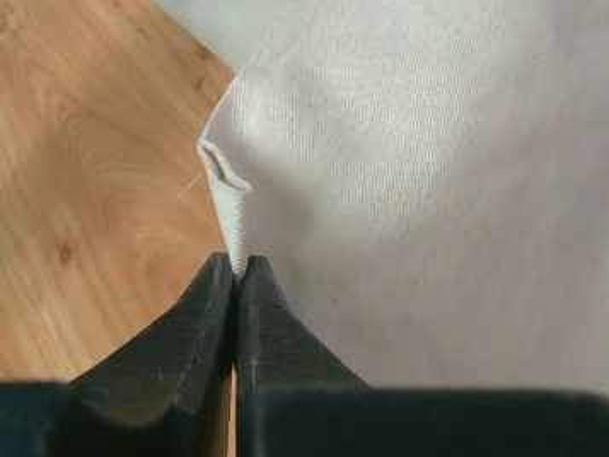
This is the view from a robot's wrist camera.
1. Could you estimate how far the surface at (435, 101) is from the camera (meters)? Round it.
0.19m.
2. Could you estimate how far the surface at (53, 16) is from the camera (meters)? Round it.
0.49m.
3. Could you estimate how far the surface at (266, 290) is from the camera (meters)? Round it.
0.12m.
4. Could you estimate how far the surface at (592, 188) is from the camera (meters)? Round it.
0.22m.
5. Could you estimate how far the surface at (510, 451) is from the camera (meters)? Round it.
0.03m.
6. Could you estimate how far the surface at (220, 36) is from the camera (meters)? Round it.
0.40m.
